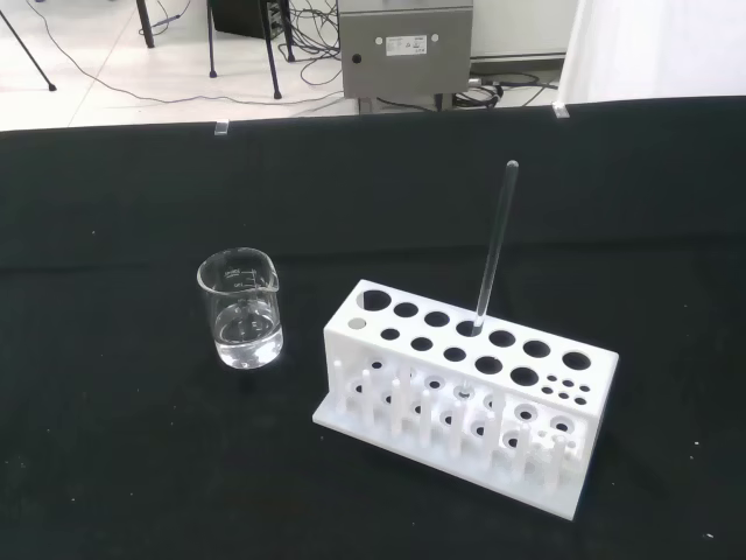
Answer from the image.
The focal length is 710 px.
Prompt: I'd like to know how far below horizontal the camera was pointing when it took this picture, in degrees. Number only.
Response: 40

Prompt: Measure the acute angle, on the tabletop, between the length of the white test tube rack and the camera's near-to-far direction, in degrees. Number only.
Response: 61

